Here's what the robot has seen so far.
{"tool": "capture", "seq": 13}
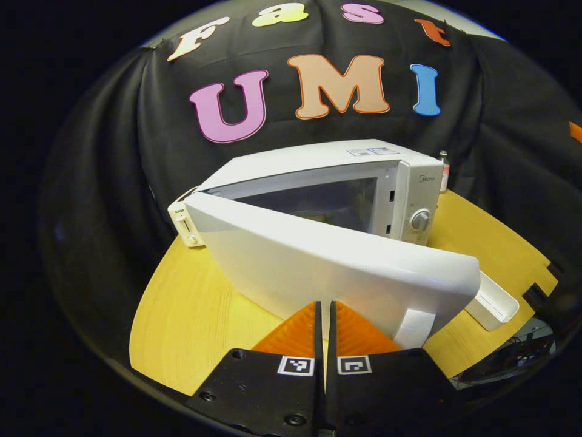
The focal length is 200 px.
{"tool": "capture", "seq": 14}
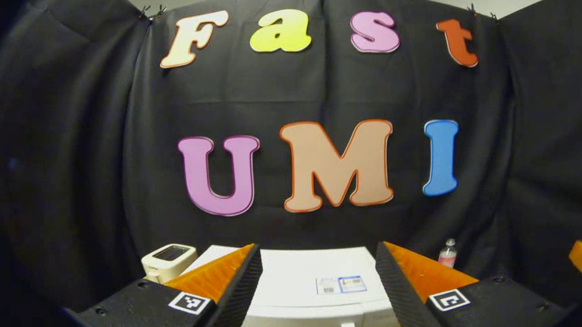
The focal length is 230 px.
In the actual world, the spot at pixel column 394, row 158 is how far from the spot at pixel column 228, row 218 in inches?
23.2
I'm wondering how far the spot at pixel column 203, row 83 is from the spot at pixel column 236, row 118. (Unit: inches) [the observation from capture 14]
7.8
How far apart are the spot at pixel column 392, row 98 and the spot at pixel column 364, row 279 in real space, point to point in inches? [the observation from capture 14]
24.6
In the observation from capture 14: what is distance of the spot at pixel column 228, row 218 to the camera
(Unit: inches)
28.6
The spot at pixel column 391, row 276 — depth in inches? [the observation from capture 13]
3.8
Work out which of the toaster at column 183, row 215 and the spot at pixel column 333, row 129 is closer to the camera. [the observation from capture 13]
toaster at column 183, row 215
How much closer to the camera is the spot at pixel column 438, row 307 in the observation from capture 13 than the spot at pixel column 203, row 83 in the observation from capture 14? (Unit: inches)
25.2
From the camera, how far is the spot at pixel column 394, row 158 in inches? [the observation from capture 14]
27.0
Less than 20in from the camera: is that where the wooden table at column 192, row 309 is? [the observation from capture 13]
Yes
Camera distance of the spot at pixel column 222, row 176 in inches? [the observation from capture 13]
11.7
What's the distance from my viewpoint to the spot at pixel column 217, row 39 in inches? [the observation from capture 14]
28.3
